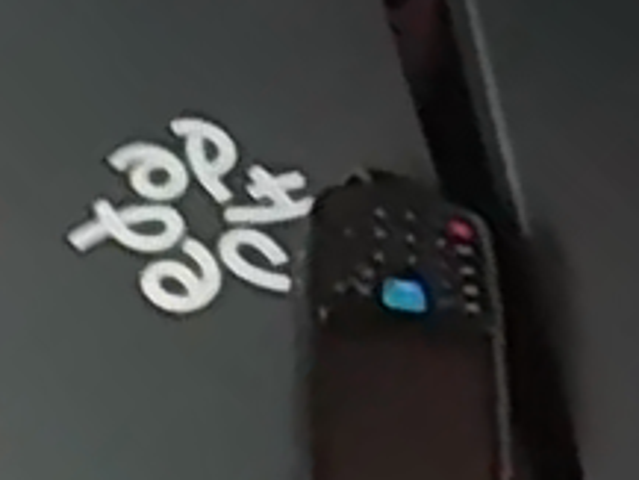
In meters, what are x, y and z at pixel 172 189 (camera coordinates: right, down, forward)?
(-0.052, -0.018, 0.611)

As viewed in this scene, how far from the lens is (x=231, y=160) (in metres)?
0.619

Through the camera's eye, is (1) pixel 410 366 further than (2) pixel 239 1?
No

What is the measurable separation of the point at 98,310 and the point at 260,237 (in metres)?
0.062

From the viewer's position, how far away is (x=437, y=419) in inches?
21.68

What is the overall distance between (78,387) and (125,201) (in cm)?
6.8

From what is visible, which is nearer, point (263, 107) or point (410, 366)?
point (410, 366)

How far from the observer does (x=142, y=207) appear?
608 millimetres

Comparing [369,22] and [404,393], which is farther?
[369,22]

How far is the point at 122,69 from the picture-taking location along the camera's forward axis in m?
0.636

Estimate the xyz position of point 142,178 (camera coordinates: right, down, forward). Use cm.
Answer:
(-6.3, -2.2, 61.4)

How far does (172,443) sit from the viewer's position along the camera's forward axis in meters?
0.607

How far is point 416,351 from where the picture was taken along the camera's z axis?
55.9 cm

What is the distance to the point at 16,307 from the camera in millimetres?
599

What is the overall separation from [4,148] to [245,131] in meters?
0.087

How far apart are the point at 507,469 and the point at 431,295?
2.43 inches

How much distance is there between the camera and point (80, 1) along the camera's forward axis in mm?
649

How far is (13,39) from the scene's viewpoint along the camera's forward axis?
63.6 centimetres

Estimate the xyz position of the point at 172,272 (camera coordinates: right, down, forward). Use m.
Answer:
(-0.051, 0.011, 0.593)

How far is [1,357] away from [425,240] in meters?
0.155

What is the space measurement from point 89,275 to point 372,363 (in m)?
0.111
